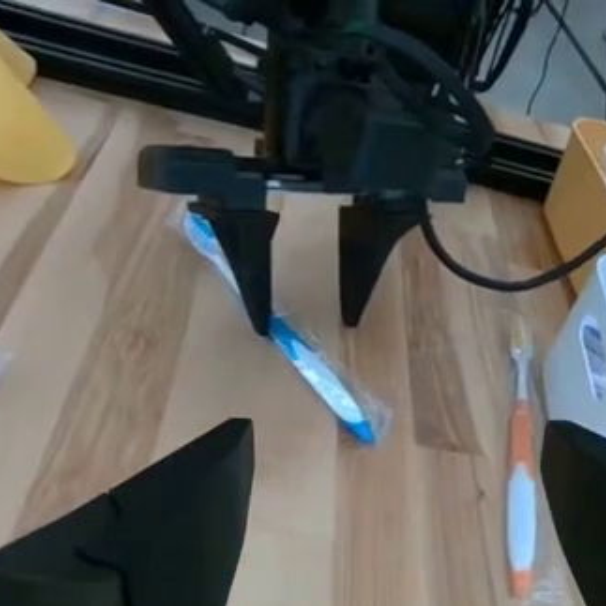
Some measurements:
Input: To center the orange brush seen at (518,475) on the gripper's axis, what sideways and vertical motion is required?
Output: The in-plane displacement from the gripper axis to the orange brush seen at (518,475) amounts to 8.4 cm to the right and 12.7 cm down.
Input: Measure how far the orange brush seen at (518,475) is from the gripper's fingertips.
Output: Around 23.9 cm to the orange brush seen at (518,475).
